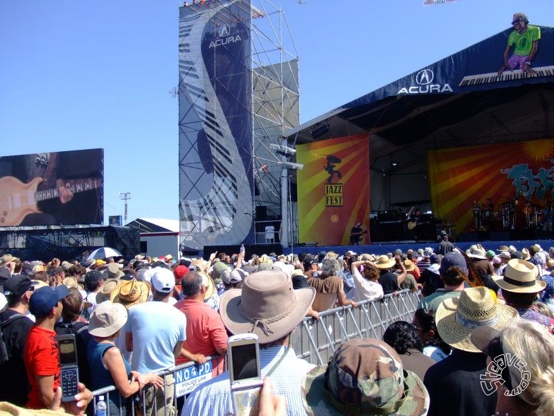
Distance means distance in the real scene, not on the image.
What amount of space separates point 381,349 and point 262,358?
67 centimetres

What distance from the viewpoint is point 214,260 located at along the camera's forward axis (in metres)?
10.4

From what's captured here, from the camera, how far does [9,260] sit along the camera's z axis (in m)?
8.42

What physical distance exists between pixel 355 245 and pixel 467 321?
15.9m

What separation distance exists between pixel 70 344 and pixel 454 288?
9.38 ft

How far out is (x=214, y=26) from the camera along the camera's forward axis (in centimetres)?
2408

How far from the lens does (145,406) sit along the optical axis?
11.4 feet

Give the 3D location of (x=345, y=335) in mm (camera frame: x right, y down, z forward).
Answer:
(769, 1433, 5789)

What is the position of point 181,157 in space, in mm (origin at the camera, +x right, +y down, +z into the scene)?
(-4585, -2400, 24547)

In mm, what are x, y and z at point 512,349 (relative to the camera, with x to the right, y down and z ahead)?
(777, 464, 1691)

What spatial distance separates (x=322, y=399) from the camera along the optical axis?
1.61 meters

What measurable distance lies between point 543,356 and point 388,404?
21.1 inches

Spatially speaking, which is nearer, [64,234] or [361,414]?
[361,414]

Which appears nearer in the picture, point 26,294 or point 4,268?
point 26,294

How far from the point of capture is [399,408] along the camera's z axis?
5.19 feet

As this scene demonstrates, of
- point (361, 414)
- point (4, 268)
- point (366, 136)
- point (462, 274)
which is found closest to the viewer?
point (361, 414)

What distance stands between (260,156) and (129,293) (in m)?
21.2

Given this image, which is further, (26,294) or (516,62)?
(516,62)

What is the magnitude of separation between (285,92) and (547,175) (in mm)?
12704

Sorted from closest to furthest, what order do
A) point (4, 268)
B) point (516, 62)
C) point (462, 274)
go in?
point (462, 274) < point (4, 268) < point (516, 62)

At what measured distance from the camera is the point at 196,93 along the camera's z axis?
24328mm

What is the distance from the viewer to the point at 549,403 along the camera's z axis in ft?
4.93

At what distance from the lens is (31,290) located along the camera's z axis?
14.2 feet
